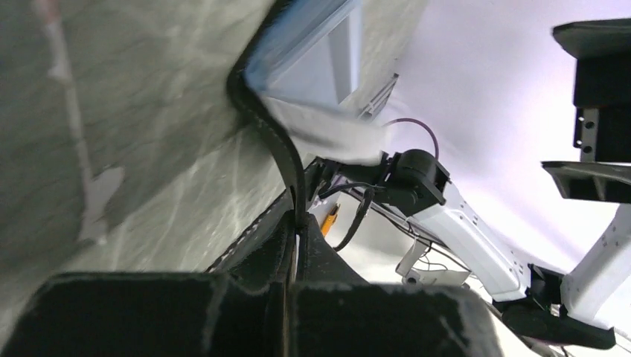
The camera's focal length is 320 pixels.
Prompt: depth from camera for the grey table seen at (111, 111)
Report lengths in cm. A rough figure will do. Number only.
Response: 9

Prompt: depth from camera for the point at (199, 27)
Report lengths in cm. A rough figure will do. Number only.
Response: 10

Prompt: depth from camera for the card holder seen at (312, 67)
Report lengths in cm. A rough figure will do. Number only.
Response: 15

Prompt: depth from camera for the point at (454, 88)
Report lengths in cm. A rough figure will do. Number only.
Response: 64

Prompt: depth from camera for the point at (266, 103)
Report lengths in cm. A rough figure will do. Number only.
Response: 14

